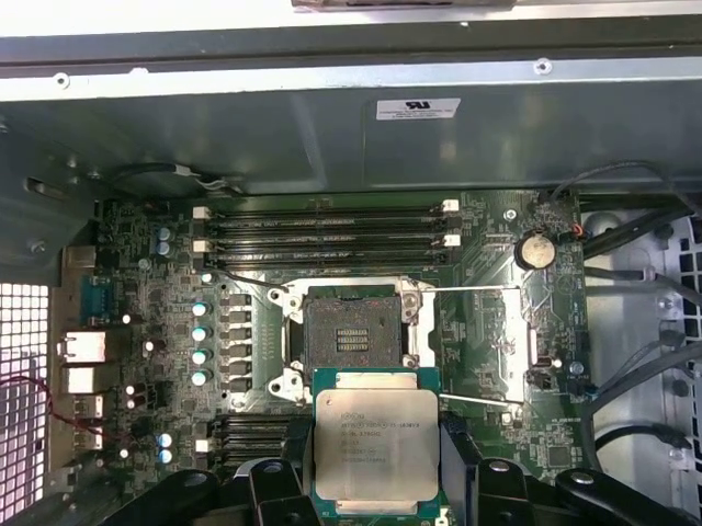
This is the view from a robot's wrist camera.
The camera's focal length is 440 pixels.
Q1. Is the thin locking lever located at (247, 281) more in the foreground than the cpu cover located at (519, 333)? Return a boolean.
A1. False

Q2. Who is nearer to the camera, the point at (224, 477) or the point at (487, 55)?
A2. The point at (487, 55).

Q3. If I'm looking through this camera, how far away is the point at (49, 219)? In cm, please. Roughly is fine.
A3. 20 centimeters.

Q4. Find the depth of the point at (55, 185). In cm, please. Roughly is fine.
A4. 20 centimeters.

Q5. what depth is the point at (49, 248) at
In cm, please. Roughly is fine.
A5. 22 centimeters.

Q6. Find the distance between the point at (541, 170) and the cpu cover located at (519, 333). In cm, please. Roughly is fine.
A6. 9 centimeters.

Q7. Depth to the point at (541, 170), please. In cm, please. Roughly is fine.
A7. 24 centimeters.

